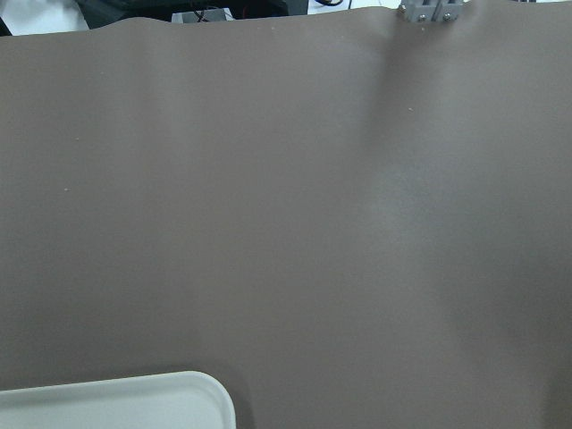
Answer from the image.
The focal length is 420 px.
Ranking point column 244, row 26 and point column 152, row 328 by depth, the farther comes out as point column 244, row 26.
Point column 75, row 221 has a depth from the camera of 37 cm.
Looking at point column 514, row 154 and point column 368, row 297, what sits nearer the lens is point column 368, row 297.
